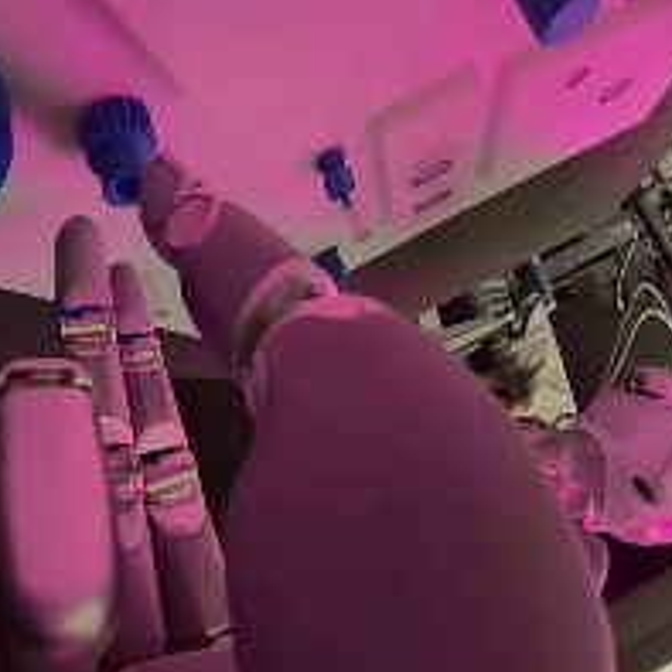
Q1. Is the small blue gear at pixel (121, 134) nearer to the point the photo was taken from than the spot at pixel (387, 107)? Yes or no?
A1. yes

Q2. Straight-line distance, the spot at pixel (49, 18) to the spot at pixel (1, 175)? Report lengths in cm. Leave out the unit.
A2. 3.4

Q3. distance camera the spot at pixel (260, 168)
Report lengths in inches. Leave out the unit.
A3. 7.2

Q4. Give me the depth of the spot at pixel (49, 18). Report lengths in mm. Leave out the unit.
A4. 82

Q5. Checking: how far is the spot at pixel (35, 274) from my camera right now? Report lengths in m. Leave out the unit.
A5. 0.167

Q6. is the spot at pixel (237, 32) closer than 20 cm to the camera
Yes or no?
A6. yes

